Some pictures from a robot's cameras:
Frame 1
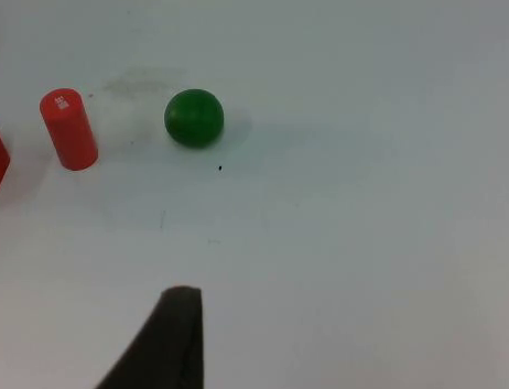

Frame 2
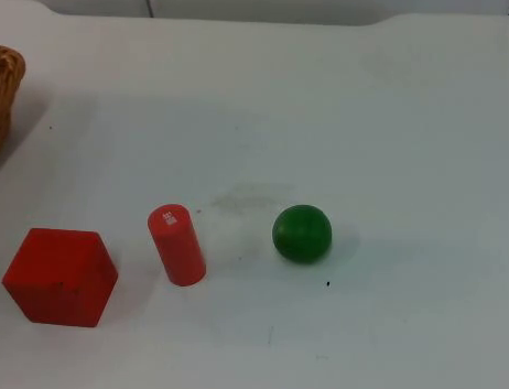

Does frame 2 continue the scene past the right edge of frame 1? No
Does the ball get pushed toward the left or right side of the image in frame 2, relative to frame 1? Right
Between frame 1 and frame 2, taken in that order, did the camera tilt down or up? Up
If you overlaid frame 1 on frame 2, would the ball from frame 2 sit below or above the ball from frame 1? Below
